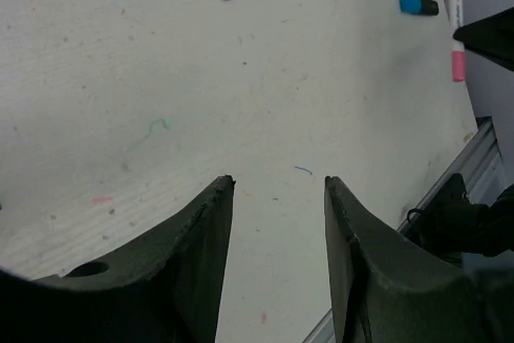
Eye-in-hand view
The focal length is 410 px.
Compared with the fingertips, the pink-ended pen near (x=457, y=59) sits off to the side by 16.4 cm to the right.
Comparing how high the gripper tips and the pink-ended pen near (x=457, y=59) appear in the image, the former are lower.
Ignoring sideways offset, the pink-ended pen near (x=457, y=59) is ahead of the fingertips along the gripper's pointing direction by 23.6 cm.
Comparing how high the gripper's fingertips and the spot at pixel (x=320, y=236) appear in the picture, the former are higher.
